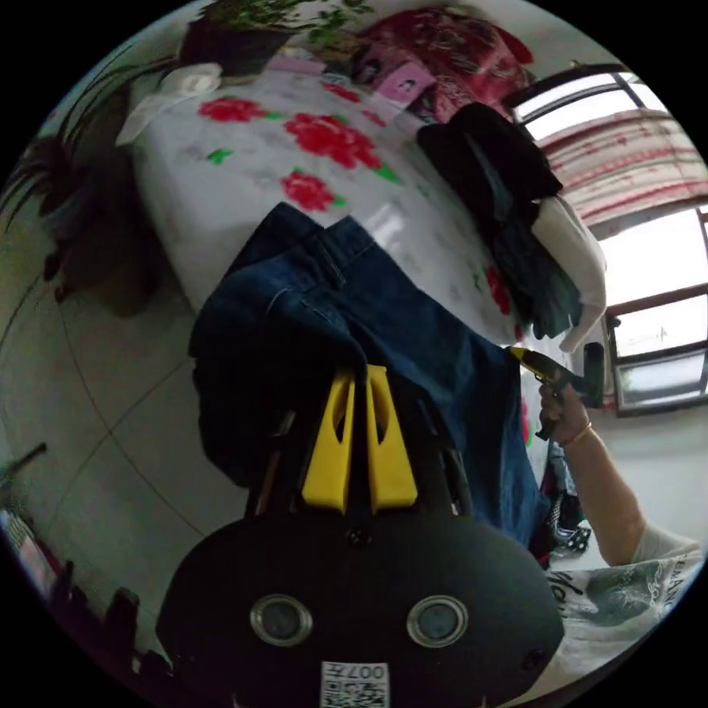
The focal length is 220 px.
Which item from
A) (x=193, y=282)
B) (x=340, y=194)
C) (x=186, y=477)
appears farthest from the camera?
(x=186, y=477)

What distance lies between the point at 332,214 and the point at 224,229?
14.2cm

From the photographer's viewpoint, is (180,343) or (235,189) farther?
(180,343)

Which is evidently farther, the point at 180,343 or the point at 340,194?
the point at 180,343

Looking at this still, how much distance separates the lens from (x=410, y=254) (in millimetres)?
334

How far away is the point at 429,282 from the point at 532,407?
559mm

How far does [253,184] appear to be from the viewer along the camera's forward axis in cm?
20.9

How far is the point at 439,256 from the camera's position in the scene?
382 millimetres

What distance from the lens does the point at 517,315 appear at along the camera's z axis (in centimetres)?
57.4

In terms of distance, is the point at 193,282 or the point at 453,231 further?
the point at 453,231

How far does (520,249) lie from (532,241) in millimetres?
44

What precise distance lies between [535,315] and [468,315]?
1.111ft

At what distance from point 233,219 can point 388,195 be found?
10.90 inches

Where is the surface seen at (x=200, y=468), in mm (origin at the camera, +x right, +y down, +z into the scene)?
(-652, 466, 723)

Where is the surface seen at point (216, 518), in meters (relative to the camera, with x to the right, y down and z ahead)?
(-0.623, 0.709, 0.700)

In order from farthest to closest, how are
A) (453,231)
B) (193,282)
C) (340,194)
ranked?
(453,231) → (340,194) → (193,282)

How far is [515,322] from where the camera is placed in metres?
0.557

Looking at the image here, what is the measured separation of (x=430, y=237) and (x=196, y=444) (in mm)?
1059

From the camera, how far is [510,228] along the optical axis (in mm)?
458

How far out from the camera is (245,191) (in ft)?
0.664

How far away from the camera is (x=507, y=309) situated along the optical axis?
0.533 m

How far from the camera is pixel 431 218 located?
401 mm

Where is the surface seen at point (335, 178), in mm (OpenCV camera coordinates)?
(-32, -273, 282)
